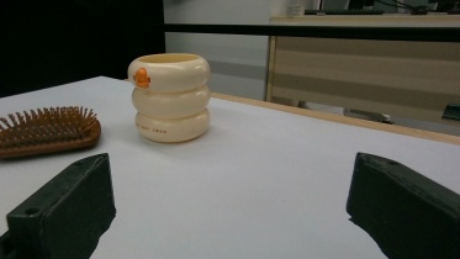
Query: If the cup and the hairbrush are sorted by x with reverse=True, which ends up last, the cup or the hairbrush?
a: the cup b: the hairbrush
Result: b
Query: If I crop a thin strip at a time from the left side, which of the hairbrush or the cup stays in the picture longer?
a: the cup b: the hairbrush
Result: a
